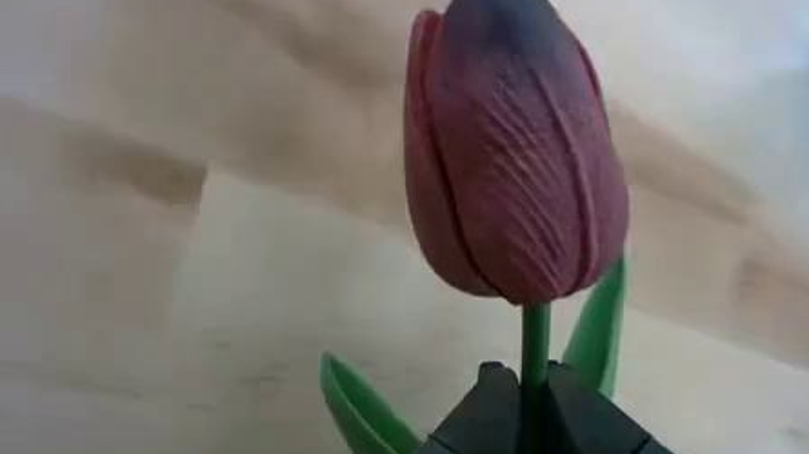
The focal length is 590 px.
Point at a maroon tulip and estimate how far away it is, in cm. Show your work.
Position in the image: (519, 197)
Edge pixels: (405, 163), (604, 109)
Size in pixels = √((604 - 405)² + (163 - 109)²) = 206 px
Physical size ≈ 3.1 cm
Distance from the camera = focal length · physical size / size in pixels = 590 · 3.1 / 206 = 8.9 cm
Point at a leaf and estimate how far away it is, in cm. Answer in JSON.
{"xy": [595, 342], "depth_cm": 15.5}
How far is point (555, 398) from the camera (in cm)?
8.8
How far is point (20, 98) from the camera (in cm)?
9.3
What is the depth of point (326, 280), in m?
0.122
